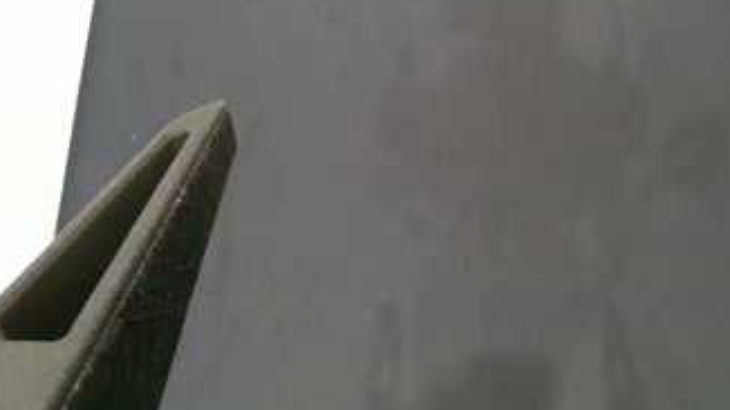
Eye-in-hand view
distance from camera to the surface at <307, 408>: 0.361 m
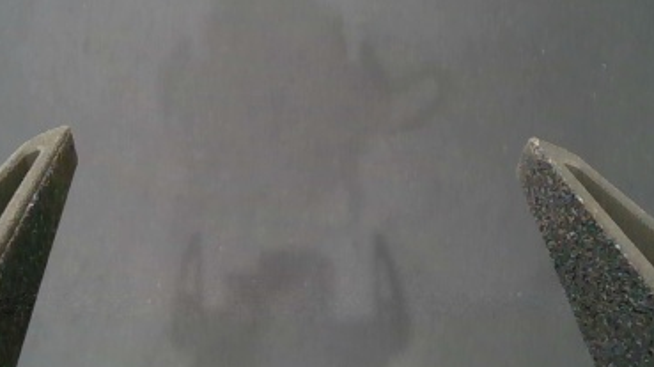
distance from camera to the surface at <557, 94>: 0.354 m
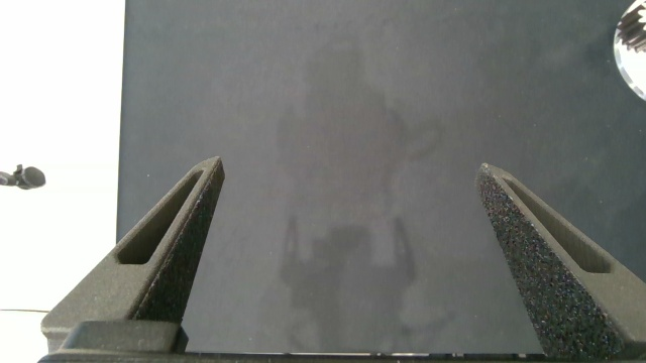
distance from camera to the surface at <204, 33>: 0.362 m
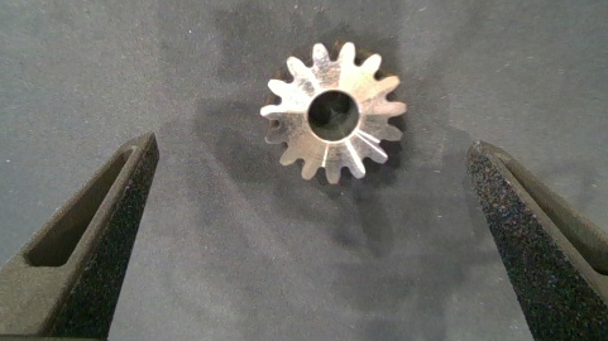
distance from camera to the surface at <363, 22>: 0.135 m
